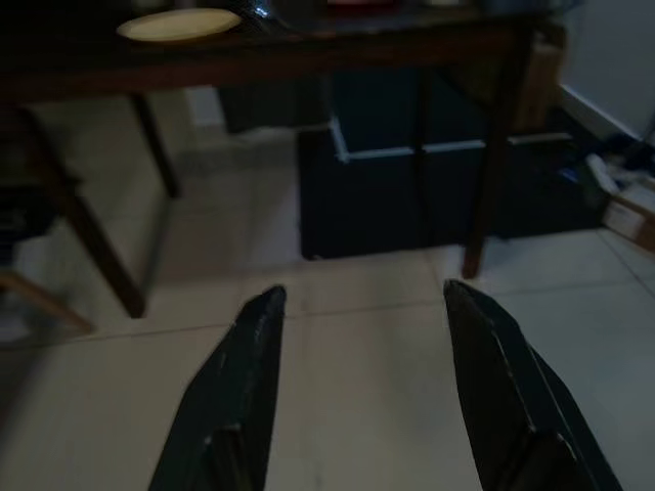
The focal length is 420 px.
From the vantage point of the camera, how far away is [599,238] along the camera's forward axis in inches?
48.40

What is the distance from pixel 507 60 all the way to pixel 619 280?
2.262ft

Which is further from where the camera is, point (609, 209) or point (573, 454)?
point (609, 209)

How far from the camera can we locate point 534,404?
6.9 centimetres

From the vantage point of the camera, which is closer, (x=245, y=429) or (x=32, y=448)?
(x=245, y=429)

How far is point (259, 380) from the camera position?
0.077 m

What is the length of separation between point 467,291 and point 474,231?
100.3 cm

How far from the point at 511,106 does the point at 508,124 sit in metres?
0.038

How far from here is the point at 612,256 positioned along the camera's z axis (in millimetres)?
1172

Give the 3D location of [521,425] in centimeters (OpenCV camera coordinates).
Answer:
(3.2, 3.0, 7.0)

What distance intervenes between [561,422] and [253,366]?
53mm

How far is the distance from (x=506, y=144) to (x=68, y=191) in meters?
0.932

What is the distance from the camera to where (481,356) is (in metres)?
0.086

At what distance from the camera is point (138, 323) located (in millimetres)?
1107

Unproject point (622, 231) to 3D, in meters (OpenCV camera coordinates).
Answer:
(0.854, -0.036, 1.225)

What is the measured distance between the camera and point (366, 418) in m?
0.878

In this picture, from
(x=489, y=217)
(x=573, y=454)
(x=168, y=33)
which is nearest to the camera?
(x=573, y=454)

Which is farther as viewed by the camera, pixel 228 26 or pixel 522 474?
pixel 228 26

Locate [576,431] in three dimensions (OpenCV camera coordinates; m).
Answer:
(0.039, 0.030, 0.066)

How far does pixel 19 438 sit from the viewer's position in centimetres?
89.8

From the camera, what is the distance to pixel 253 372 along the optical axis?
0.251 feet

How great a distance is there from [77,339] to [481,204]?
1.079 m

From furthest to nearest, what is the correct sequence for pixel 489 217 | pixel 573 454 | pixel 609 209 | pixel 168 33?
pixel 609 209 → pixel 489 217 → pixel 168 33 → pixel 573 454
